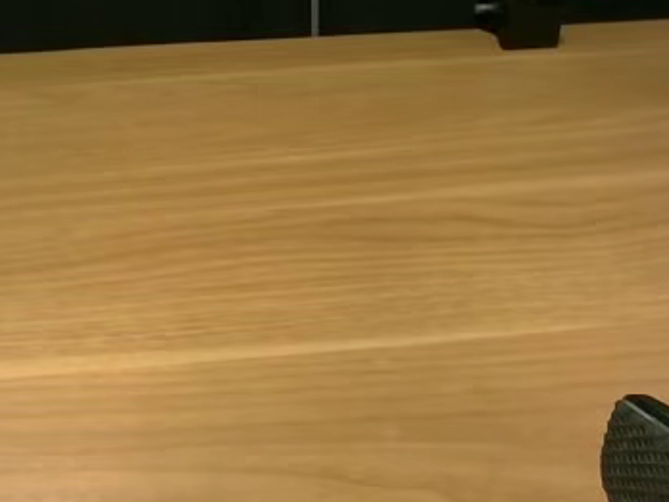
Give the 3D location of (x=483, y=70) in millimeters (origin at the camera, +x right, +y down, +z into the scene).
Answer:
(107, -132, 554)

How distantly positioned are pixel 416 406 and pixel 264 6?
1.578 ft

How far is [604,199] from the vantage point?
422mm

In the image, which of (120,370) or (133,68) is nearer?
(120,370)

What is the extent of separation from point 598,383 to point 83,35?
1.762 feet

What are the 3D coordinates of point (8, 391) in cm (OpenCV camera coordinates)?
(-12.8, 5.6, 28.8)

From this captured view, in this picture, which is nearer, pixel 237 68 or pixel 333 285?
pixel 333 285

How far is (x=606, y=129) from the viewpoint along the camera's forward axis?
1.599 feet

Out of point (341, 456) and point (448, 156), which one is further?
point (448, 156)

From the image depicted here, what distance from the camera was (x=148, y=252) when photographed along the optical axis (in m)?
0.363

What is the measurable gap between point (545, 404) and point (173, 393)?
0.141 metres

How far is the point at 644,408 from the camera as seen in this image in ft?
0.268

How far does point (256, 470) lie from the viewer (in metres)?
0.269

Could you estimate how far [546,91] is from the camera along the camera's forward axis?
0.530 m

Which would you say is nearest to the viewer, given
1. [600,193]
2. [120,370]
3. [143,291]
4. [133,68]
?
[120,370]

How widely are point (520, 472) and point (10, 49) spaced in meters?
0.579

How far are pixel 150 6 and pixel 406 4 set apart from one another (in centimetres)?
23.6

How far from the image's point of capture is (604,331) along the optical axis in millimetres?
337

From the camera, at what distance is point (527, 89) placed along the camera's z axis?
20.93 inches

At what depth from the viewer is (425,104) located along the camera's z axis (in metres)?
0.506

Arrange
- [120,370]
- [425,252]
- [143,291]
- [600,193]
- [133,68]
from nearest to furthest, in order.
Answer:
[120,370]
[143,291]
[425,252]
[600,193]
[133,68]

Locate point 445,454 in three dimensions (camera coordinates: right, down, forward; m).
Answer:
(0.038, 0.071, 0.280)

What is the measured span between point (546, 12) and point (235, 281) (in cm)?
36.8
